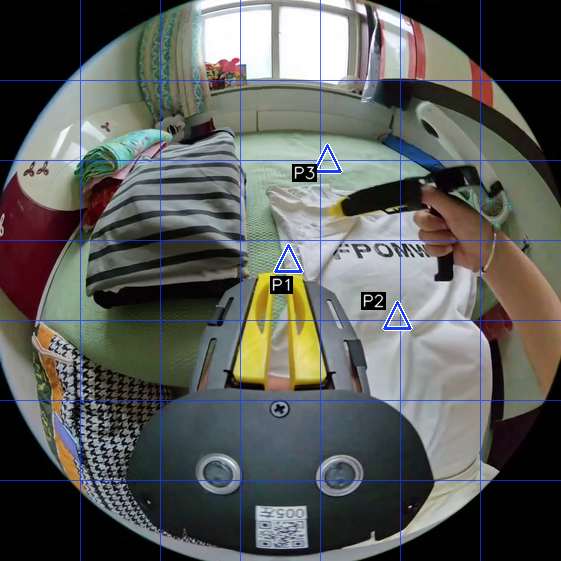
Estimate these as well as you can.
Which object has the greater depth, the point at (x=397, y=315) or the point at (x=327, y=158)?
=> The point at (x=327, y=158)
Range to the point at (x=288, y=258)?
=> 287 millimeters
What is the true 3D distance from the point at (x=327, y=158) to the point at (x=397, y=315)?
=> 719 millimeters
